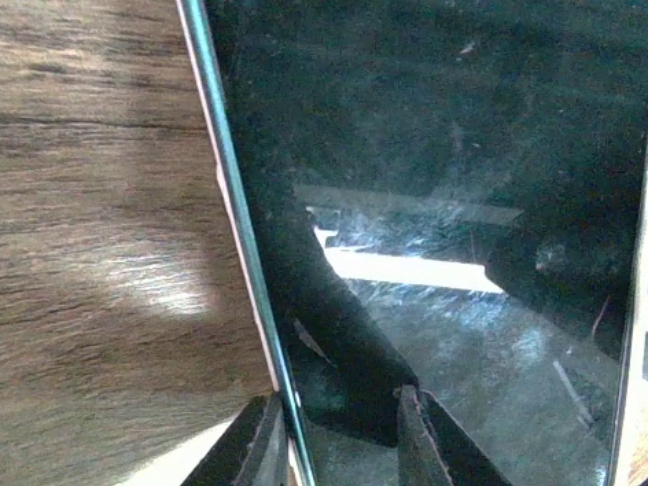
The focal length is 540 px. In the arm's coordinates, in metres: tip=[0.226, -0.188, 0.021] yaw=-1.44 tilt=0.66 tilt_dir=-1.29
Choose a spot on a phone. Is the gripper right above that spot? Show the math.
Phone: at (435, 77)
Where the gripper would land: (334, 418)
Offset right in the image ~ 0.021 m
Offset up in the image ~ 0.058 m
Image right, in the arm's axes = (cos(yaw), sin(yaw)) = (cos(-1.44), sin(-1.44)) = (0.130, -0.991)
Image up, in the arm's axes = (-sin(yaw), cos(yaw)) = (0.991, 0.130)
Move = offset right * image right + offset up * image up = 0.021 * (0.130, -0.991) + 0.058 * (0.991, 0.130) = (0.060, -0.013) m
Goal = tip + move = (0.226, -0.188) + (0.060, -0.013) = (0.286, -0.201) m
Length of the move = sqrt(0.060**2 + (-0.013)**2) = 0.061 m
Lined up (within 0.02 m)? 0.061 >= 0.02, so no
